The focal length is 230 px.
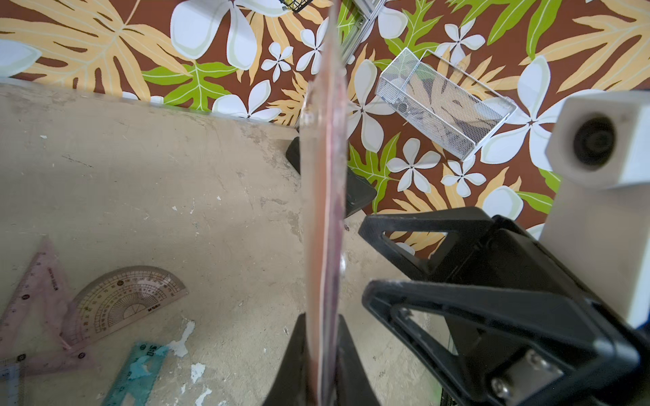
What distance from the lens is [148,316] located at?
0.23 metres

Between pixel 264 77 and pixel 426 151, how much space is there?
1.579 ft

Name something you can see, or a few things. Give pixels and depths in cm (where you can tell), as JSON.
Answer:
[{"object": "teal ruler", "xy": [137, 373], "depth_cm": 20.3}, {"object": "pouch", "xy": [325, 176]}, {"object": "pink set square", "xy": [34, 288]}, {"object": "protractor", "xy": [126, 298], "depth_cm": 23.0}]

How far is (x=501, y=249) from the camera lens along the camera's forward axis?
131 mm

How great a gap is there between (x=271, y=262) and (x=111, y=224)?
0.20 meters

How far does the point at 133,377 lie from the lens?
19.9cm

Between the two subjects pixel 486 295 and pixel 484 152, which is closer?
pixel 486 295

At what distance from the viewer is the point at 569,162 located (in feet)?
0.32

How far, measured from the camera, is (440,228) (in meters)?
0.14

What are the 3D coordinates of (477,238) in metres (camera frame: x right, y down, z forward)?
(0.097, 0.022, 0.143)

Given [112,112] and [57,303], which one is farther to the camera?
[112,112]

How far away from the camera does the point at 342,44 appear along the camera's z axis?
0.70 meters

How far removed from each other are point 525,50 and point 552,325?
645mm

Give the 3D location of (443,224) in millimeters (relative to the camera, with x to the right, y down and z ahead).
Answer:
(75, 14, 141)

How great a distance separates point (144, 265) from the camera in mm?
258

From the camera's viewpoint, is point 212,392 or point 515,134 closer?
point 212,392

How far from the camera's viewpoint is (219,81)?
1.766ft

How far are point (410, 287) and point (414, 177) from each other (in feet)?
2.03
